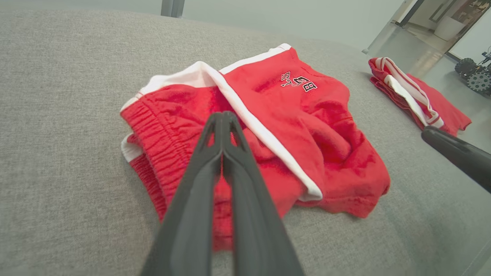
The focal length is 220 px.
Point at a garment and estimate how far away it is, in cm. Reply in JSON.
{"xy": [414, 96], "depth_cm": 37.5}
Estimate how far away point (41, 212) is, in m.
0.13
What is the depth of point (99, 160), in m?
0.16
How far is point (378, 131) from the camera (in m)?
0.30
